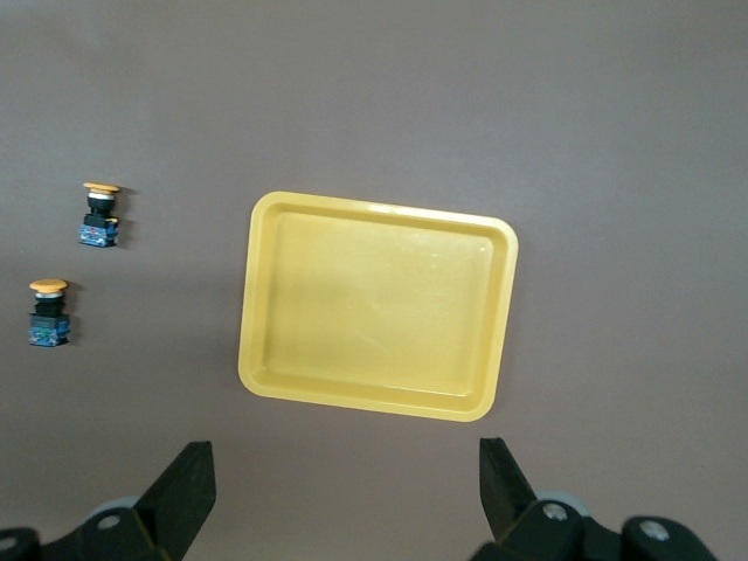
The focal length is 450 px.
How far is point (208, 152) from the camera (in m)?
0.582
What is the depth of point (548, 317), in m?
0.590
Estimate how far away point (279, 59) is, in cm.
56.6
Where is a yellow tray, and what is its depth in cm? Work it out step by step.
Pixel: (378, 303)
Opposite edges: (246, 290), (504, 323)
Span in the image = sqrt((504 - 246)^2 + (323 - 290)^2) = 260 px
Real span ≈ 33.0 cm
Depth = focal length * real span / span in the image = 450 * 33.0 / 260 = 57.1 cm
